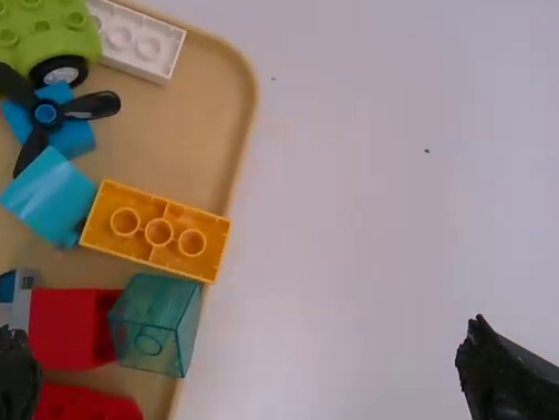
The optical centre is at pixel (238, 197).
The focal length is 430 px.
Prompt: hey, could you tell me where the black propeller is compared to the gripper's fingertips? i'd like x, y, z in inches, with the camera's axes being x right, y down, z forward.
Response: -3.4, -2.8, 4.0

